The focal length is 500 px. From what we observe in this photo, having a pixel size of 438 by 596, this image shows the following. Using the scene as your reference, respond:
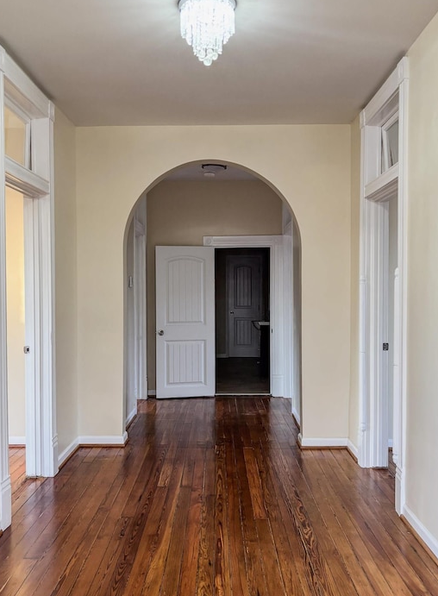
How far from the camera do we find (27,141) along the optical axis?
3639 mm

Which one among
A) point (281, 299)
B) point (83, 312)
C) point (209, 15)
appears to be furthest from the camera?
point (281, 299)

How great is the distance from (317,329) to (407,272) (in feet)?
4.95

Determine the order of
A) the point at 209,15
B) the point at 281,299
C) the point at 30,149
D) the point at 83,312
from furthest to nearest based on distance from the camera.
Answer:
the point at 281,299 > the point at 83,312 > the point at 30,149 > the point at 209,15

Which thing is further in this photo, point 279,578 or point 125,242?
point 125,242

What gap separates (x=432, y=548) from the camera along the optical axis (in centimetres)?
263

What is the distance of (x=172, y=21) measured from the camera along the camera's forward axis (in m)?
2.64

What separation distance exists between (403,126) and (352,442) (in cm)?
260

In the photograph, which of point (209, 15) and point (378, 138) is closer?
point (209, 15)

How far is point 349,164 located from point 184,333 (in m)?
3.06

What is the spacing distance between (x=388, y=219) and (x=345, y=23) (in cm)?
171

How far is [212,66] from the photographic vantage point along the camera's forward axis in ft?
10.4

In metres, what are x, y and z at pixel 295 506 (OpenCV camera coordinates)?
(0.49, 1.34, 3.22)

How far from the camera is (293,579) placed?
7.85 feet

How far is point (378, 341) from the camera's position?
3.99 meters

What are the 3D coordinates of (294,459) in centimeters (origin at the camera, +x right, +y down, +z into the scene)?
(62, 133, 416)

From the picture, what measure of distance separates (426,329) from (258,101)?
84.4 inches

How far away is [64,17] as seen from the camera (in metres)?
2.60

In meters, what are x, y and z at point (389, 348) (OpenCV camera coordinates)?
(1.43, 0.43, 4.22)

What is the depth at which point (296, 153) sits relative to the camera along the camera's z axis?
14.5ft

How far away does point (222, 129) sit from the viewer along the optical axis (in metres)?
4.39

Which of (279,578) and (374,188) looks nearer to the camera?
(279,578)

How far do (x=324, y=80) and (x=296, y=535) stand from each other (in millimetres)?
2917
